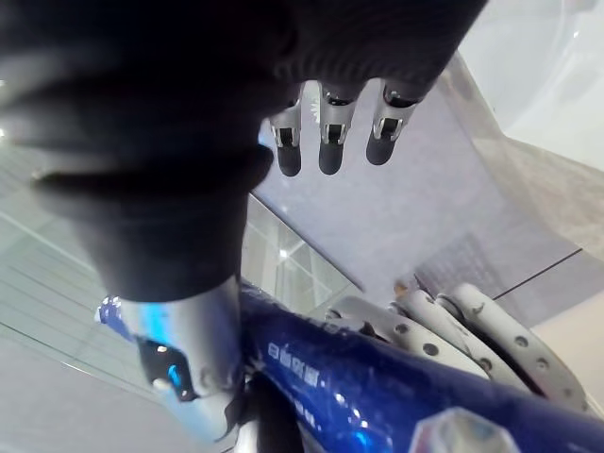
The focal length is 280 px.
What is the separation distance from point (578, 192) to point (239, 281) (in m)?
0.31

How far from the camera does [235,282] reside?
7.2 centimetres

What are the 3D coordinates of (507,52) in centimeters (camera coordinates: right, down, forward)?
(20.1, -17.3, 26.6)

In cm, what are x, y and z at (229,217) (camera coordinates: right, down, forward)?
(-1.3, -0.4, 5.8)

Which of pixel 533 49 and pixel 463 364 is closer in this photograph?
pixel 463 364

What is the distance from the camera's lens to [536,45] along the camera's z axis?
241 millimetres

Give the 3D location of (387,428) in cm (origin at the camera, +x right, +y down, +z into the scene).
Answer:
(1.8, 3.8, 5.5)

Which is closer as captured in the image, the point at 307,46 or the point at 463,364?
the point at 307,46

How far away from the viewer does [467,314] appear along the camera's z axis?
11.5 cm

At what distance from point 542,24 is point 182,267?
0.34m

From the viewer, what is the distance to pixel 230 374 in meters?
0.07

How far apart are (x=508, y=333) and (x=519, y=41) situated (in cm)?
29.0

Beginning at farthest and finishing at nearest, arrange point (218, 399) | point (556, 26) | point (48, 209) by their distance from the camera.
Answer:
point (556, 26), point (218, 399), point (48, 209)

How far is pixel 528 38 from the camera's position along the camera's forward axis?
0.805ft

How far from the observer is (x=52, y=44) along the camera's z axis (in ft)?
0.12

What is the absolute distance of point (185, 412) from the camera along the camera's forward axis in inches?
2.88

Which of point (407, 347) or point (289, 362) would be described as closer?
point (289, 362)

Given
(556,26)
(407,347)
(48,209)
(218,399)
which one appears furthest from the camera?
(556,26)

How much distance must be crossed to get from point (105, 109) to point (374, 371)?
0.230 feet

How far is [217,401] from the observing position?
0.07 meters

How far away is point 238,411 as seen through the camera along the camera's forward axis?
7.4 cm

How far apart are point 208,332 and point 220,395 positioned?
0.02 meters
